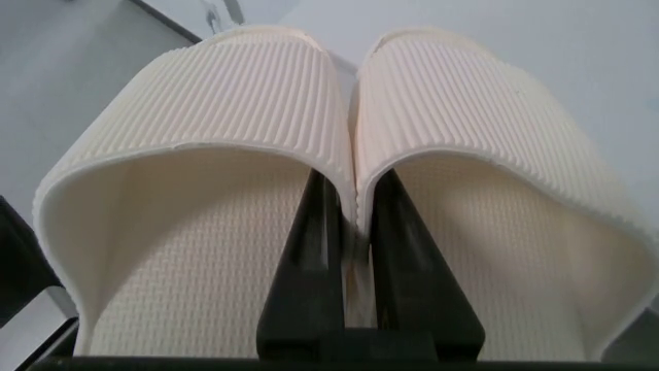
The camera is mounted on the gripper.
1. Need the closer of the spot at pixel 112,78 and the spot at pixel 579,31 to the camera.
the spot at pixel 579,31
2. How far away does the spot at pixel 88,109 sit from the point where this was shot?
roughly 147.9 centimeters
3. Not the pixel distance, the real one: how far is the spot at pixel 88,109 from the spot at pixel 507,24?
roughly 168.7 centimeters
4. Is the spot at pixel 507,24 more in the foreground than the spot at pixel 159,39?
yep
